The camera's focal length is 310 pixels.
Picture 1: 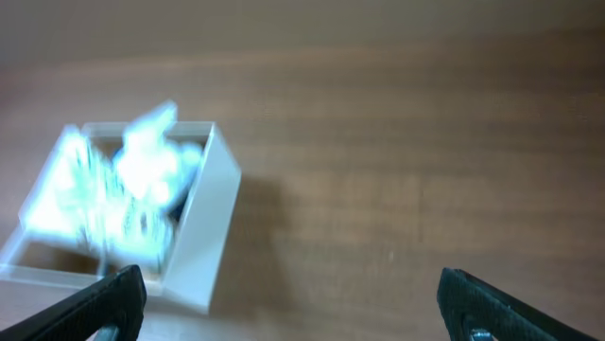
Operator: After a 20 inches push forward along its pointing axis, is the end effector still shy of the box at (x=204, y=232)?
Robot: no
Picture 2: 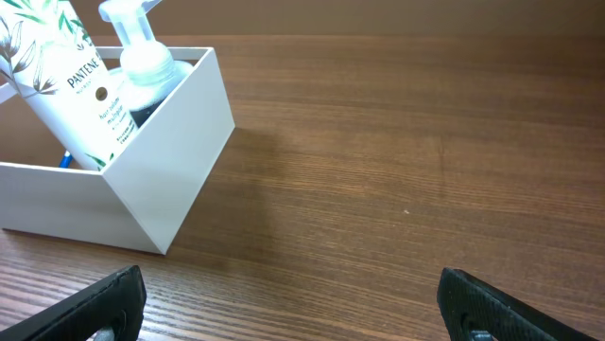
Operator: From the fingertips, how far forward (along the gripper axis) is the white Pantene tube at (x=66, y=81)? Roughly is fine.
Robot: about 5 inches
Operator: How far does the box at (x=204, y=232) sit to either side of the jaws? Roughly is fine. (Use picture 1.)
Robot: 4 inches to the left
